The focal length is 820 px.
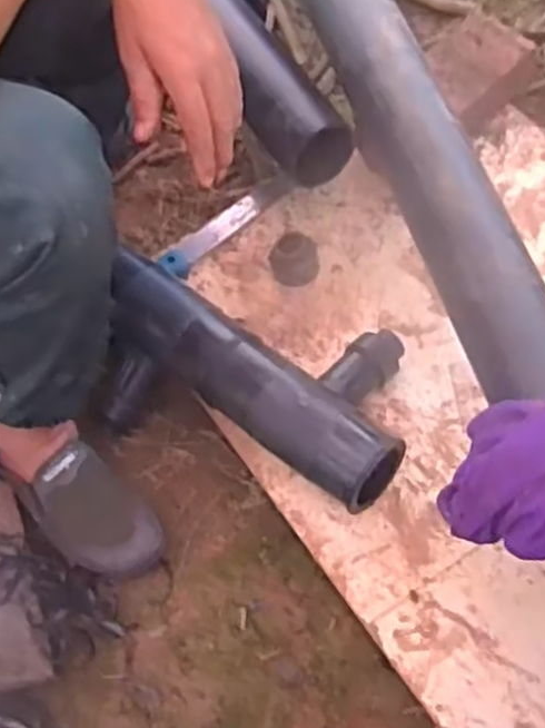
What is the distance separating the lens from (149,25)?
0.679 m

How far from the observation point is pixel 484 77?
1066mm

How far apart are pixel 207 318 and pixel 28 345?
293mm

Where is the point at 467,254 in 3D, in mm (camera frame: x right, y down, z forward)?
(174, -92, 745)

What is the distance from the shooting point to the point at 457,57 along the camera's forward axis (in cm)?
106.6

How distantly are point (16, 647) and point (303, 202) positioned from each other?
64.0cm

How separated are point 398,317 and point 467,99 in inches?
11.59

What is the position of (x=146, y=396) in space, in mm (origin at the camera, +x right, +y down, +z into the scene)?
(-152, 45, 1010)

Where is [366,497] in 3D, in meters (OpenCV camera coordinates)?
(0.096, 0.137, 0.818)

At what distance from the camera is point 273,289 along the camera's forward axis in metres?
1.049

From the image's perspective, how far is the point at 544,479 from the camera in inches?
23.68

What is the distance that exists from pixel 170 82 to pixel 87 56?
254 millimetres

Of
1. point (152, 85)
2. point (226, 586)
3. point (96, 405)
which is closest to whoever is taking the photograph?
point (152, 85)

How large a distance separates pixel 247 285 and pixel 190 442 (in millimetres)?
216

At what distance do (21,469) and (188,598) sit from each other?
0.234 m

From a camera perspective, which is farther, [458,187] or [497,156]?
[497,156]

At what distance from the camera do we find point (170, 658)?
85.4cm

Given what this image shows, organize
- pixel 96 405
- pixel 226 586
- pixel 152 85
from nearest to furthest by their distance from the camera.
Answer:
pixel 152 85 → pixel 226 586 → pixel 96 405

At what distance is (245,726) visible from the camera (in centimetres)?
81.6

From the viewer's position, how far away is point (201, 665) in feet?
2.769

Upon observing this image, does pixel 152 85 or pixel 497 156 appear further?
pixel 497 156

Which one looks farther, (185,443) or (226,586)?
(185,443)

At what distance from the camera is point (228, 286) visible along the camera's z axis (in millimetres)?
1066
